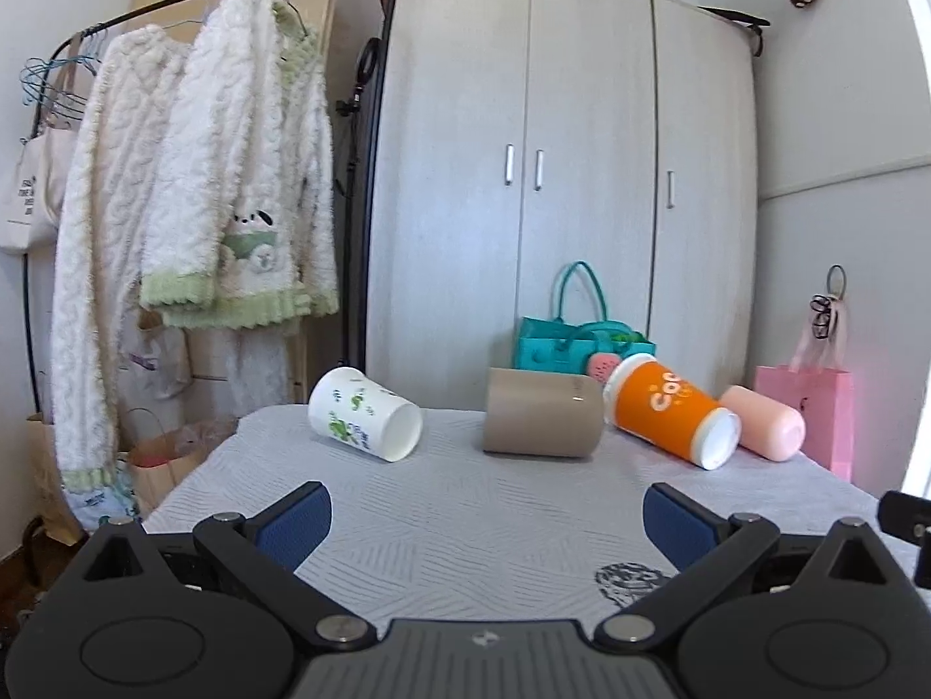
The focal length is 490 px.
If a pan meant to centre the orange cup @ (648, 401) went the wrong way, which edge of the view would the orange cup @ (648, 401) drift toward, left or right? Right
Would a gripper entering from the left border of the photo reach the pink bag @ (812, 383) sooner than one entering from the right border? No
